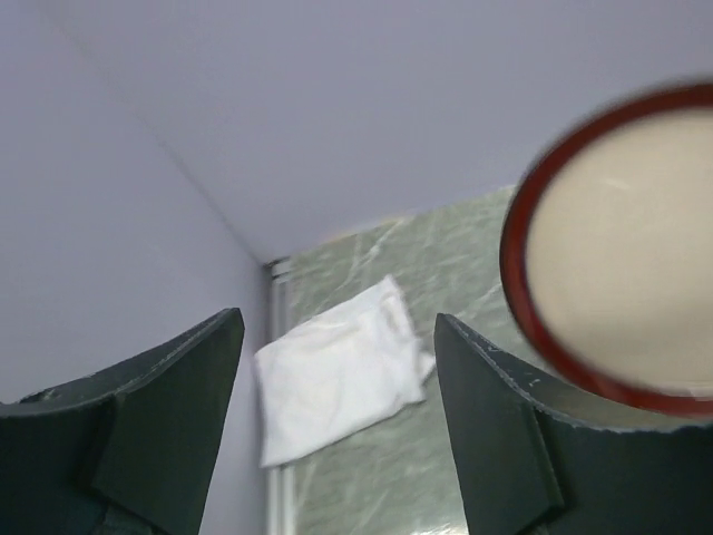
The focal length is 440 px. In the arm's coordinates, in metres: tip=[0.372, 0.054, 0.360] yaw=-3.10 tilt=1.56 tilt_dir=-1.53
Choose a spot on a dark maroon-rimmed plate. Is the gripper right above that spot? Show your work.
Dark maroon-rimmed plate: pixel (694, 95)
Spot straight below the gripper: (473, 512)
Offset right in the image ~ 0.180 m
Offset up in the image ~ 0.145 m
Image right, in the arm's axes = (cos(yaw), sin(yaw)) = (cos(-3.10), sin(-3.10)) = (-0.999, -0.042)
Image up, in the arm's axes = (-sin(yaw), cos(yaw)) = (0.042, -0.999)
Move = offset right * image right + offset up * image up = 0.180 * (-0.999, -0.042) + 0.145 * (0.042, -0.999) = (-0.174, -0.152) m
New position = tip + move = (0.372, 0.054) + (-0.174, -0.152) = (0.198, -0.098) m
Length of the move = sqrt((-0.174)**2 + (-0.152)**2) = 0.231 m
Lined up (within 0.02 m)? 0.231 >= 0.02, so no
